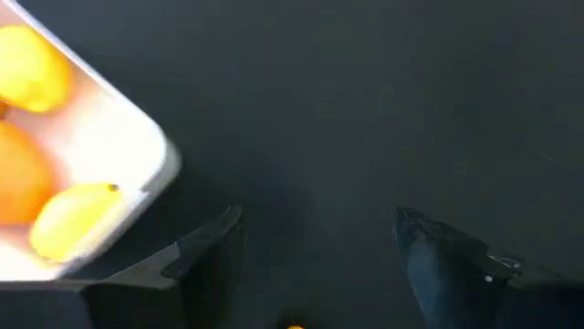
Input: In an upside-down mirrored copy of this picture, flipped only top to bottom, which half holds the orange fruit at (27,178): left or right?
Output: left
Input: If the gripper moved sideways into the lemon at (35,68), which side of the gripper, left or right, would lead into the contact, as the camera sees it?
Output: left
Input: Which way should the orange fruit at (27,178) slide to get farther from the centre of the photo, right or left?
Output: left
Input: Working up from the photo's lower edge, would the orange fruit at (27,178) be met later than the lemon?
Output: no
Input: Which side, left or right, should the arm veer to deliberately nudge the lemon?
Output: left
